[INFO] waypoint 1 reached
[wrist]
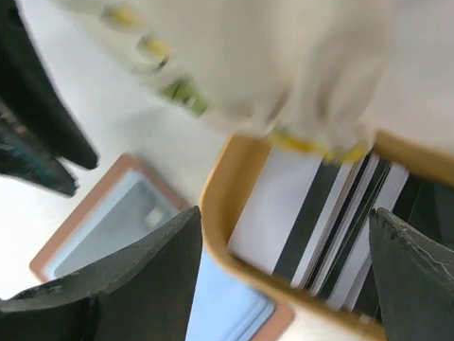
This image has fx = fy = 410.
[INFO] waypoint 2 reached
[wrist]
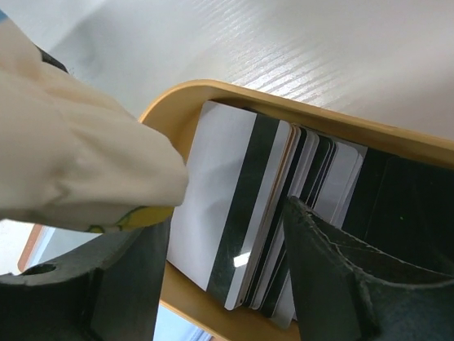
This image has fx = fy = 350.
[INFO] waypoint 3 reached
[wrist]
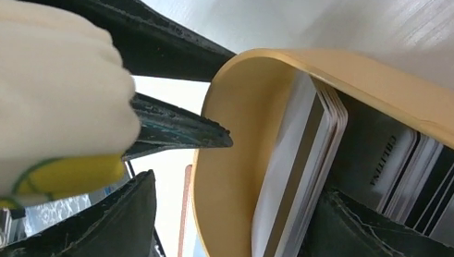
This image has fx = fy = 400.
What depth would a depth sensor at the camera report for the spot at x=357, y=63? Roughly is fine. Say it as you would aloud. Thirteen centimetres.
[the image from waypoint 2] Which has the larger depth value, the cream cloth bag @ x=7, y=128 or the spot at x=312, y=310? The spot at x=312, y=310.
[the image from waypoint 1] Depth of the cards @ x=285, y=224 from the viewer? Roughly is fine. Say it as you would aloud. Twenty-three centimetres.
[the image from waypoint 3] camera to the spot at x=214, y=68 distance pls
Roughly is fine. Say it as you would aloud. Seventeen centimetres.
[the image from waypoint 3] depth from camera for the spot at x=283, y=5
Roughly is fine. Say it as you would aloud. Eighteen centimetres.
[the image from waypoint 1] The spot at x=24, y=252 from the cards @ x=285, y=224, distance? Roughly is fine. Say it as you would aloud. Twenty centimetres.
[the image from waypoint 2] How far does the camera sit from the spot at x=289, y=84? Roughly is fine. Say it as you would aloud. Eighteen centimetres.
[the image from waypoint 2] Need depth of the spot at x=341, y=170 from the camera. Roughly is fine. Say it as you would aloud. Fourteen centimetres.
